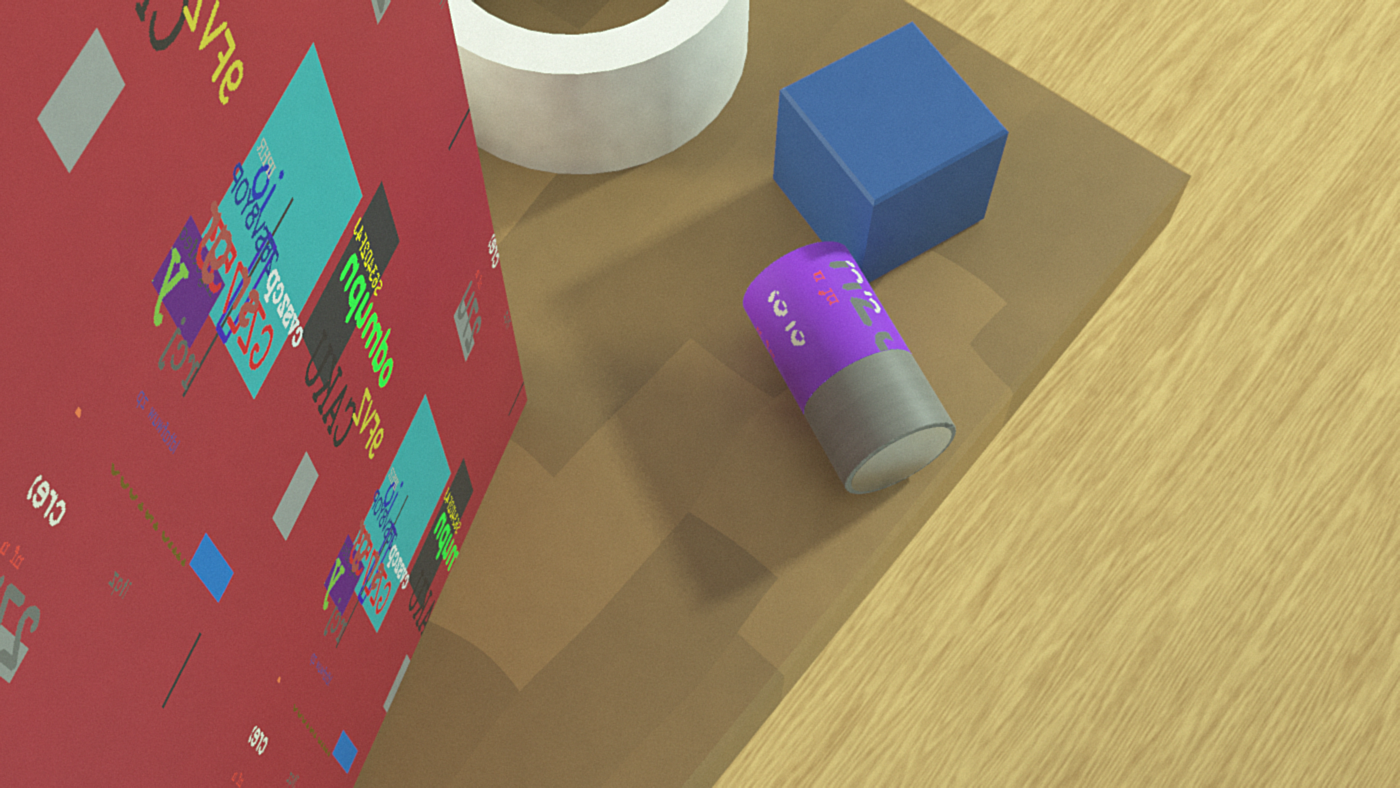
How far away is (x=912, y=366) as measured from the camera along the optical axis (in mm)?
434

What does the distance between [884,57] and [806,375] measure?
0.309ft

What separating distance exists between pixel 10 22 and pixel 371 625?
22.1 centimetres

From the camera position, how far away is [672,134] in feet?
1.610

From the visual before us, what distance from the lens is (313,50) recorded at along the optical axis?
0.858 ft

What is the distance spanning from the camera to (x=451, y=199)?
347 mm

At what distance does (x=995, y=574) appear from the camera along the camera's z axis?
128.5 centimetres

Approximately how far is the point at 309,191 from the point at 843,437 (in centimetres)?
18.7

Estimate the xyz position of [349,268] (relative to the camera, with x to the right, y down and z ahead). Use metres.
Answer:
(-0.064, -0.023, 0.304)

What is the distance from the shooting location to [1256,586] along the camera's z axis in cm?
128.1

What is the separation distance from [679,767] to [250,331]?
0.190m

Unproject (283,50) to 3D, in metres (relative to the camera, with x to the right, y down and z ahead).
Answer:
(-0.063, -0.052, 0.251)

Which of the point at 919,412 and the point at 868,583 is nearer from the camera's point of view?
the point at 919,412

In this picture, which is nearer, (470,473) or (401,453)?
(401,453)

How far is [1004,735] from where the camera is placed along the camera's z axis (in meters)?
1.227

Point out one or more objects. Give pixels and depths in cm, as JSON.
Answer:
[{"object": "battery", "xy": [847, 367], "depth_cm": 42.9}]

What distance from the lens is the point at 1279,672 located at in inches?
49.22
